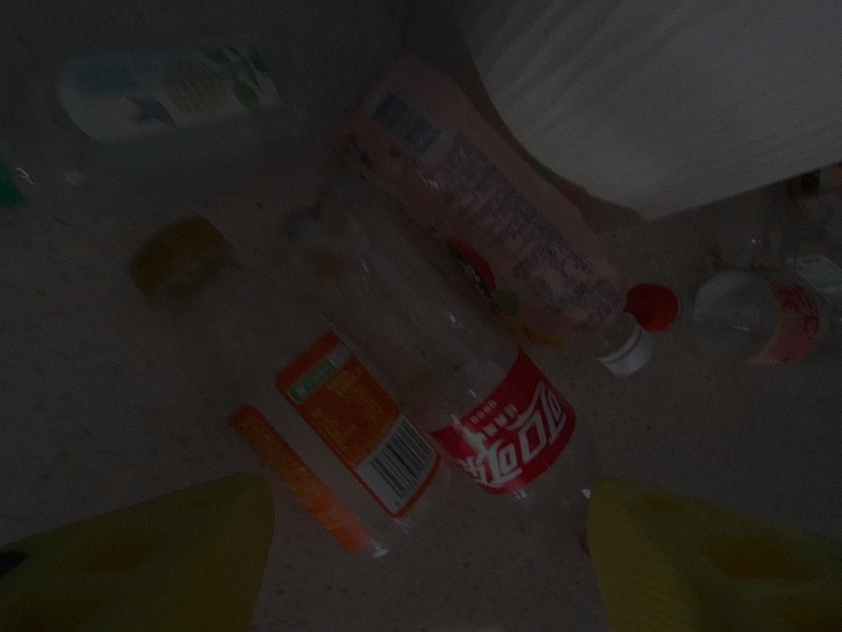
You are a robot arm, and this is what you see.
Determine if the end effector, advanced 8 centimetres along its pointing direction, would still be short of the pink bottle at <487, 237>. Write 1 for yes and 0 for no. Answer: 1
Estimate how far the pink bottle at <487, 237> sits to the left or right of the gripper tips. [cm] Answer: Right 2.8 centimetres
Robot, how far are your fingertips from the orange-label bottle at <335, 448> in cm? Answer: 11.1 centimetres
